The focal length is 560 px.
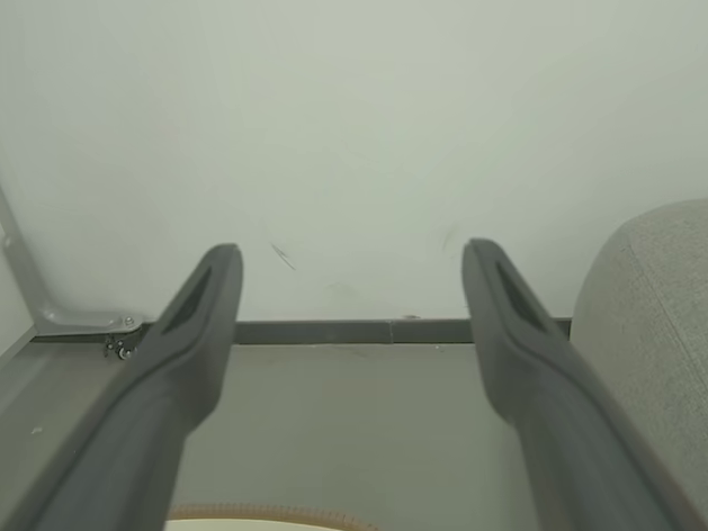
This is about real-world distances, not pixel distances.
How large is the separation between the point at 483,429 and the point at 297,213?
410 mm

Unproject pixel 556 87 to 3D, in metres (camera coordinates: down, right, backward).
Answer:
(-0.225, 0.253, -0.704)

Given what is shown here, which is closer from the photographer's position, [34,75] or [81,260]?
[34,75]

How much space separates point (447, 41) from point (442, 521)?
58.1 cm

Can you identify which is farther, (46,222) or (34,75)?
(46,222)

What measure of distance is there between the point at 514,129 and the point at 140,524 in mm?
745

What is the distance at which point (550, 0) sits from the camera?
65.4 centimetres

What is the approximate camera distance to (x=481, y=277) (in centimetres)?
10.1

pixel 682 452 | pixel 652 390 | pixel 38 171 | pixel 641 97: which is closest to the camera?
pixel 682 452

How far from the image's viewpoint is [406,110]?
0.752 meters

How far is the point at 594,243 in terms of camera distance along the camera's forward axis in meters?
0.805

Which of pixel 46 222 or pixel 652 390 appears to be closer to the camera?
pixel 652 390

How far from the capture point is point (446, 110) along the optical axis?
0.743 m

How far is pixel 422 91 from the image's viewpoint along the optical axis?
0.735 metres

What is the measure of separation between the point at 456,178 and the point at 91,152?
57.6cm

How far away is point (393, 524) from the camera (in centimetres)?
67.4

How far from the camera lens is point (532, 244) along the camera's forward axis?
0.826 meters

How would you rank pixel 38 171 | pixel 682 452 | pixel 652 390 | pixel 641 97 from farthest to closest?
1. pixel 38 171
2. pixel 641 97
3. pixel 652 390
4. pixel 682 452

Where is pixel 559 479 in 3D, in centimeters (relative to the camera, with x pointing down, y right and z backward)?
(2.7, 2.6, -7.2)

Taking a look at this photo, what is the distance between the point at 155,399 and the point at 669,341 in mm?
397

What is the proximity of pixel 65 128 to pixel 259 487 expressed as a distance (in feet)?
2.043

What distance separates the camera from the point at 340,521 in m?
0.508

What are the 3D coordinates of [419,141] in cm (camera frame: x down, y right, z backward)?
(-17.3, 8.9, -77.1)
